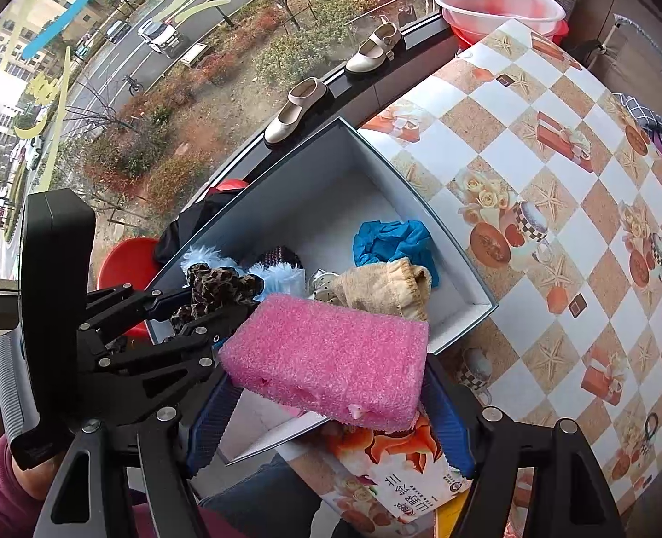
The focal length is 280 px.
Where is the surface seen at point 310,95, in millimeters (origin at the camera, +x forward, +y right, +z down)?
(668, -56, -474)

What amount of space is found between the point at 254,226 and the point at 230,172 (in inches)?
24.15

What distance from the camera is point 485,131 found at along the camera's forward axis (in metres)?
0.28

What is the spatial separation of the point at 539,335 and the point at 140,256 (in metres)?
0.77

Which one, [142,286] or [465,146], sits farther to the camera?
[142,286]

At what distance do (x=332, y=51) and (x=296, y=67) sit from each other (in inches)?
9.76

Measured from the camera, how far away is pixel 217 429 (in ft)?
0.26

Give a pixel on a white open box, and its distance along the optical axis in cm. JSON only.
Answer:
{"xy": [477, 286], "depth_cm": 19.3}

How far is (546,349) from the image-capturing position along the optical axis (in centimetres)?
23.8

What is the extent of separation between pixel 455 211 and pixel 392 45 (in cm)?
73.2

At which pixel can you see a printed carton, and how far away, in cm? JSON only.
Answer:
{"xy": [399, 464], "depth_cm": 20.7}

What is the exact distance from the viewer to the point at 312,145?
23.8cm

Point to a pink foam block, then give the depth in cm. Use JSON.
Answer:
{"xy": [331, 364], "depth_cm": 9.1}

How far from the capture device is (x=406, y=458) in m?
0.21

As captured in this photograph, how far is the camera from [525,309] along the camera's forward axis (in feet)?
0.83

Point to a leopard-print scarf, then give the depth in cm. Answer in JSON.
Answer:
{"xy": [216, 286], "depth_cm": 17.6}

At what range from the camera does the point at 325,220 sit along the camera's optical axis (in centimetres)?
31.9

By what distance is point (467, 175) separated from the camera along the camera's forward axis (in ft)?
0.94

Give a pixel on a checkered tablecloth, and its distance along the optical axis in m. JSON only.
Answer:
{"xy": [556, 196], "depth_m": 0.251}

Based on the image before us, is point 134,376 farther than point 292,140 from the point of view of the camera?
No

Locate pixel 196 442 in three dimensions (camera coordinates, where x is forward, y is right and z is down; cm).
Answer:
(6.2, -3.8, 4.8)

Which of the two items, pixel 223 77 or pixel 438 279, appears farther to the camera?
pixel 223 77

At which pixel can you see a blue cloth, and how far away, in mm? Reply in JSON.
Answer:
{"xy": [390, 240], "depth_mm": 258}
